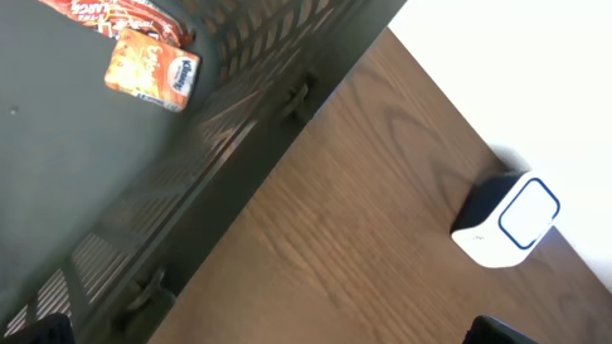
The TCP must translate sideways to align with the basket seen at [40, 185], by 7.7 in to the left.
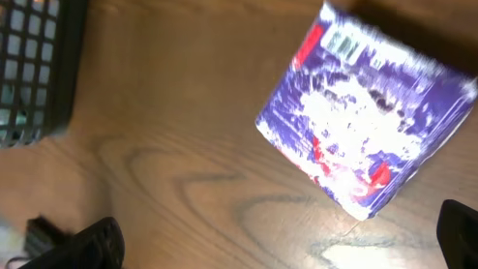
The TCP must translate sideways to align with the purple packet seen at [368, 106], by 2.7 in to the right.
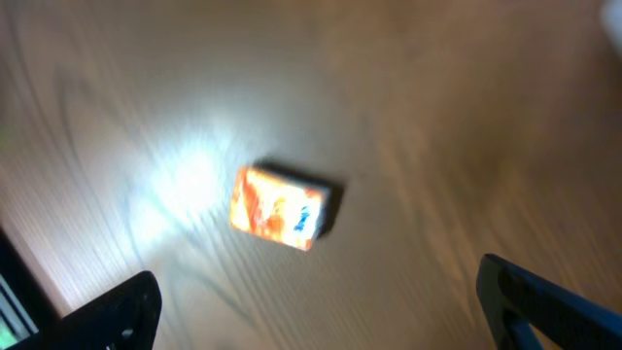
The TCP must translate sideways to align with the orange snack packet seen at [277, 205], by 1.0 in to the left.
